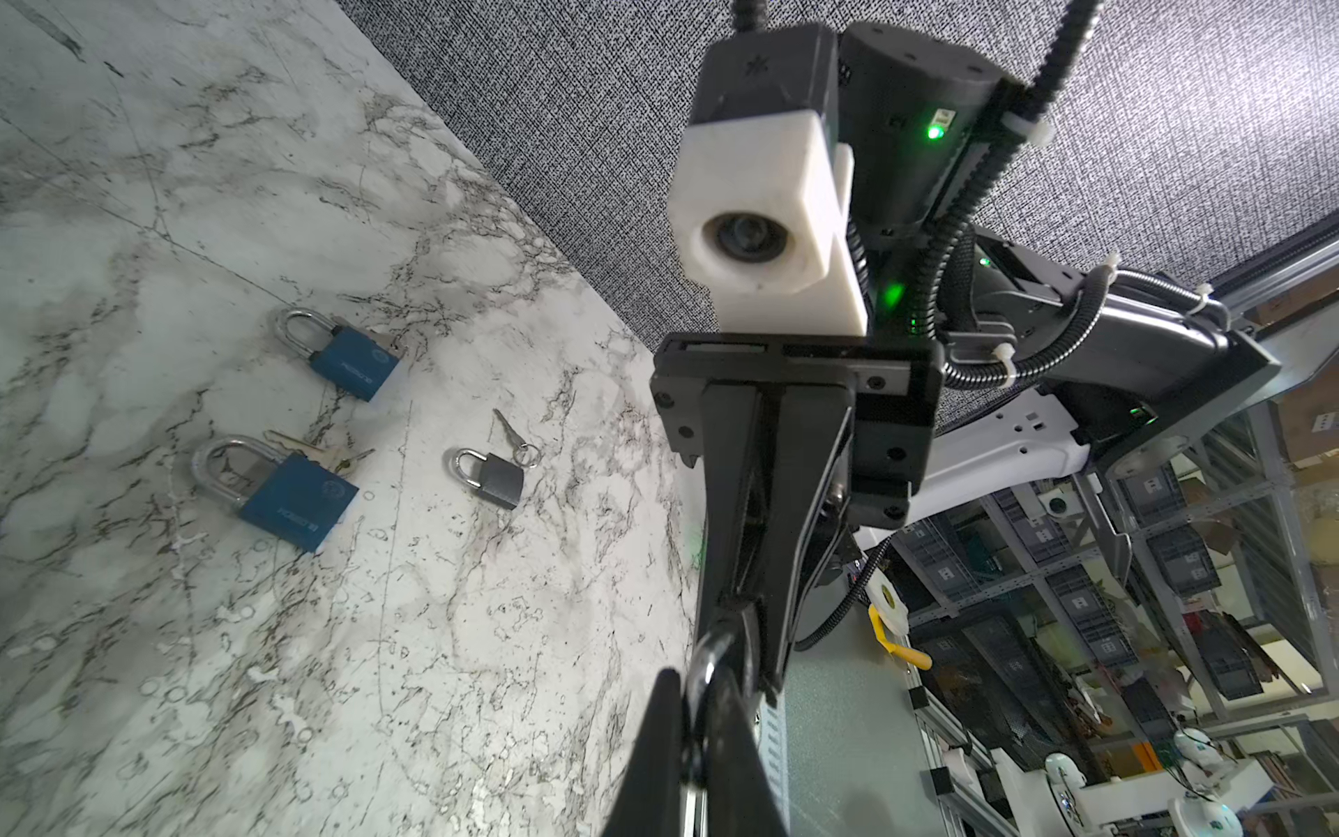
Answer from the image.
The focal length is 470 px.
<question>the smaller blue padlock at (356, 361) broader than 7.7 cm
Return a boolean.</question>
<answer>False</answer>
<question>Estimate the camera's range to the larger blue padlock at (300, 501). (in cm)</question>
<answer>22.9 cm.</answer>
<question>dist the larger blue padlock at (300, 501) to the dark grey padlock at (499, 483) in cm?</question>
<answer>11.5 cm.</answer>
